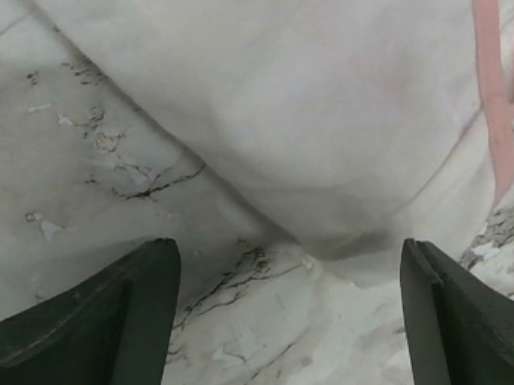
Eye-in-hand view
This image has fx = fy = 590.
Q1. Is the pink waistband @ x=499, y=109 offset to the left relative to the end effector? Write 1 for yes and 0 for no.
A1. 0

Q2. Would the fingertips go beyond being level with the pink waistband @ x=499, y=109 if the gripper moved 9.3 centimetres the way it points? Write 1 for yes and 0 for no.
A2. 1

